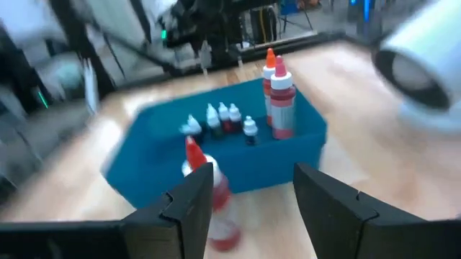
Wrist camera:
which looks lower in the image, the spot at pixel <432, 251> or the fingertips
The spot at pixel <432, 251>.
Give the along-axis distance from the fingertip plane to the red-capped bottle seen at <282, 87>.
Approximately 205 millimetres.
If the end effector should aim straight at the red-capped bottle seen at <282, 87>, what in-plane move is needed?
Right 55 millimetres and up 2 millimetres.
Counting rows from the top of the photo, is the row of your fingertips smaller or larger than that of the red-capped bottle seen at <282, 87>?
Larger.
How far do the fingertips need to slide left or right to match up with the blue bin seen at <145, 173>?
Left 102 millimetres.
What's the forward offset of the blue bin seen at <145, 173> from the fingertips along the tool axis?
Approximately 120 millimetres.
